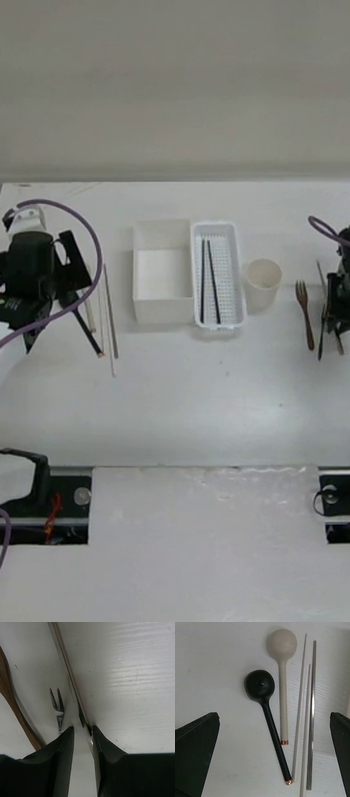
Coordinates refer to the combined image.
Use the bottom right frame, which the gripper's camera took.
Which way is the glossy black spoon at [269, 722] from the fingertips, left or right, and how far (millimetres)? Left: 10 mm
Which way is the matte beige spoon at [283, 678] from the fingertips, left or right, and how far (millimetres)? Right: 10 mm
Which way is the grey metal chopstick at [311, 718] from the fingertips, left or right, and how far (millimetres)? Right: 54 mm
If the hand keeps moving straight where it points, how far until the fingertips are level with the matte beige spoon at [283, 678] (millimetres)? Around 135 mm
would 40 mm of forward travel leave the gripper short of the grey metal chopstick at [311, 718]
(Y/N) Y
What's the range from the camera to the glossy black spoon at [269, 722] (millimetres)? Around 303 mm
